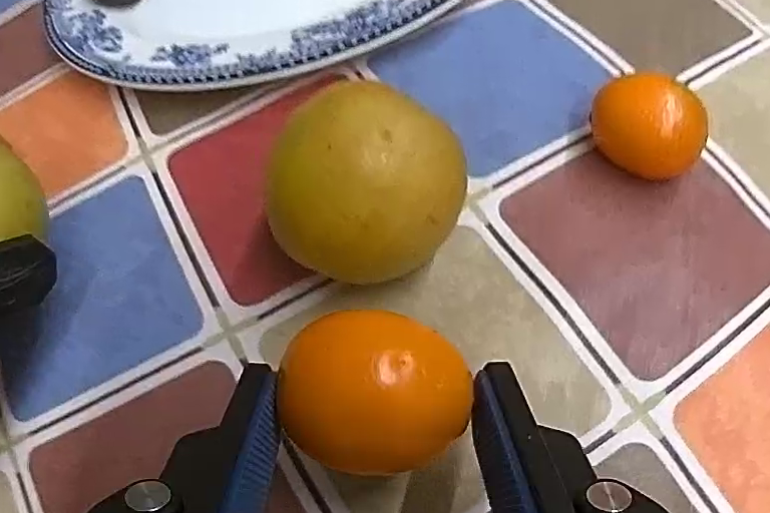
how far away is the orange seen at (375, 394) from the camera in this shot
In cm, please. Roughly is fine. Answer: 10 centimetres
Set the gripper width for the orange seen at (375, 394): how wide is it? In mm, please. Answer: 36 millimetres
